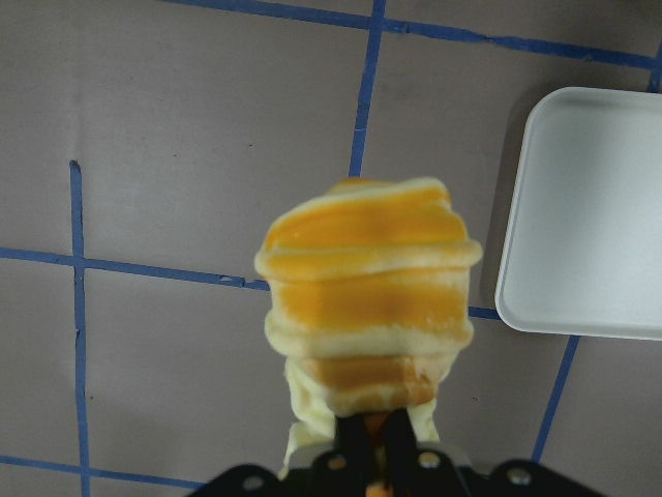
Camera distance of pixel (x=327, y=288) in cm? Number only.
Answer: 14.0
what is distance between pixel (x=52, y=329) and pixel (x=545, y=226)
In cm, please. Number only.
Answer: 48.1
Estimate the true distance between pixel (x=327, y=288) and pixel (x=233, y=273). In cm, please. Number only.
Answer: 32.7
